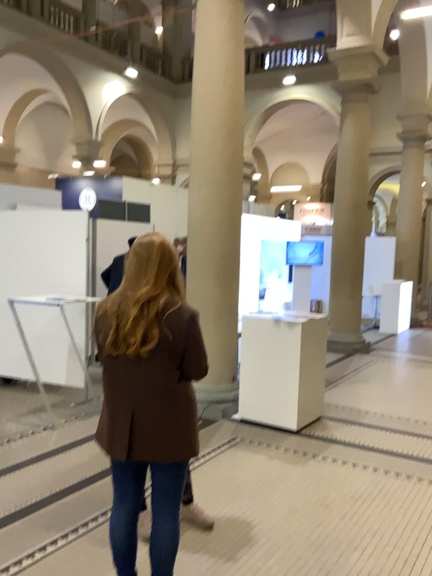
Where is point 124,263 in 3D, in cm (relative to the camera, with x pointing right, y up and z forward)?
(-38, 10, 240)

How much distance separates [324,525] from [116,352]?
1852 mm

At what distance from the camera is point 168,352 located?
89.6 inches

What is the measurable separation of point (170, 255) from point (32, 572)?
1727mm

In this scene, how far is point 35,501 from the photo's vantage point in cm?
357

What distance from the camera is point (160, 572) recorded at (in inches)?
94.6

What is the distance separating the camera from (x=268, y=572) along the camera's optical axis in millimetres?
2859

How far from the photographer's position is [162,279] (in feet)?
7.66

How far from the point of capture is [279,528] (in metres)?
3.31

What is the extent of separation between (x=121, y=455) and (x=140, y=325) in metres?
0.55

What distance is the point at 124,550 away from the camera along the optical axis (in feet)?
8.00

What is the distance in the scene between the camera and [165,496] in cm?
239

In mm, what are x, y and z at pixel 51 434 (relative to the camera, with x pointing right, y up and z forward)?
(-1416, -1259, 5003)

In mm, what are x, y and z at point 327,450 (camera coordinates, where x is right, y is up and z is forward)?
(898, -1304, 4594)

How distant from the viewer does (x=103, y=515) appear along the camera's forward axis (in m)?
3.43

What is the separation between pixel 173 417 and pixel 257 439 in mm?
2657
